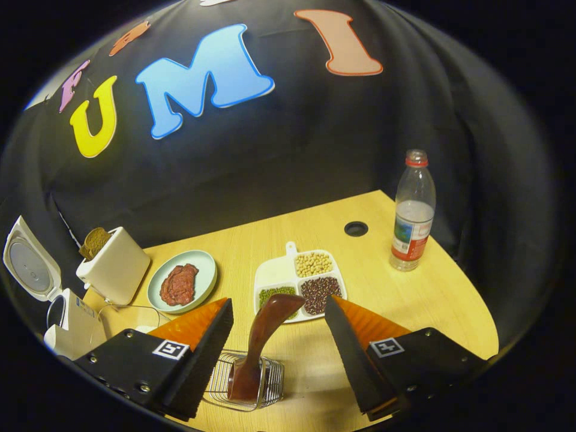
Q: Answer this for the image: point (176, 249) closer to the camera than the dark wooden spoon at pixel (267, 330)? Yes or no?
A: no
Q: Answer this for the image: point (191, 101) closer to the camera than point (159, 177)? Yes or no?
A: yes
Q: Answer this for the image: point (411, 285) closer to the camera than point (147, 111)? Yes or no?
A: yes
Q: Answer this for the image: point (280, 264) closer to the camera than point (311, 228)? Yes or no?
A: yes
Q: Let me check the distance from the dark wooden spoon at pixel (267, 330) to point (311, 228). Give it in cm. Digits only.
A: 31.3
